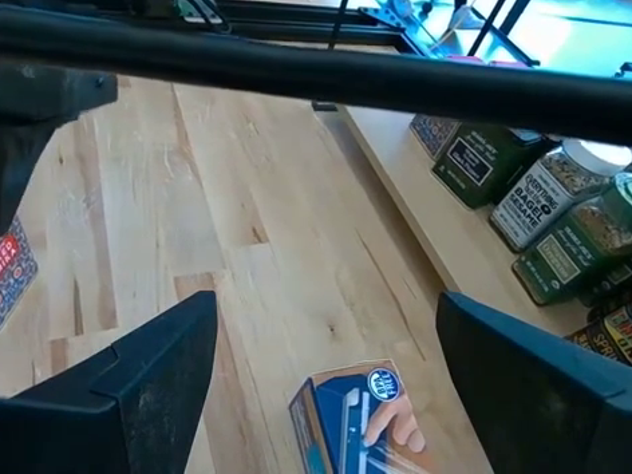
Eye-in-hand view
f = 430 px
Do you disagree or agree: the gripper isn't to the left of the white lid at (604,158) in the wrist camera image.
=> disagree
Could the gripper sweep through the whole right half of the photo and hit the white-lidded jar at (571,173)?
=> yes
